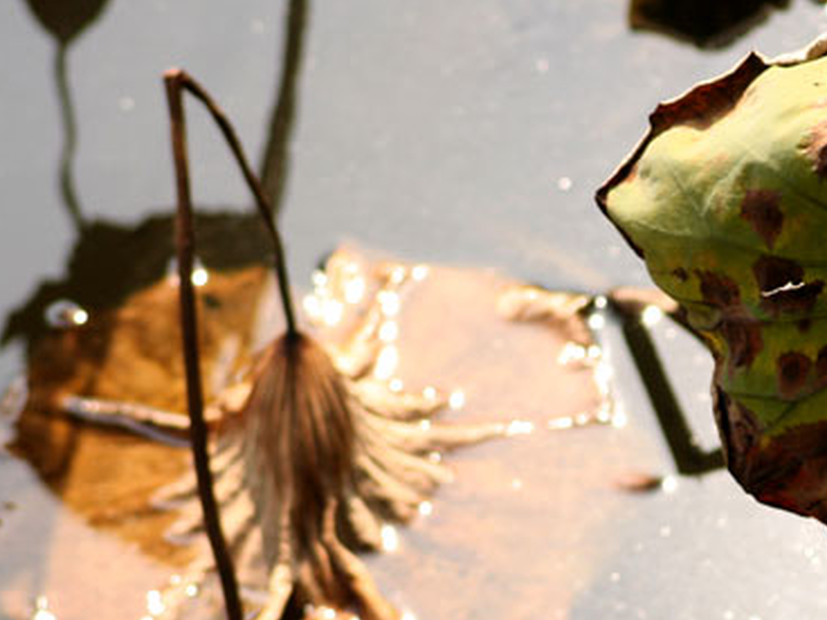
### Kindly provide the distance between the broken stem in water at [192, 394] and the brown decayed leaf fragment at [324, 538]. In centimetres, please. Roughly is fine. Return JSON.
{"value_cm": 13}

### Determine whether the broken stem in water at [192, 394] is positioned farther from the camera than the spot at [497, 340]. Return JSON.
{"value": false}

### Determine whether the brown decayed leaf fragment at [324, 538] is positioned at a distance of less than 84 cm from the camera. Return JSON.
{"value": false}

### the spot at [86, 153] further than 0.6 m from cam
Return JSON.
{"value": true}

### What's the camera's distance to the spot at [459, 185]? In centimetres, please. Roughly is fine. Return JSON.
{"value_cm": 135}

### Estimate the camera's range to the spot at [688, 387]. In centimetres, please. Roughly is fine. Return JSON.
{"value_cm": 129}

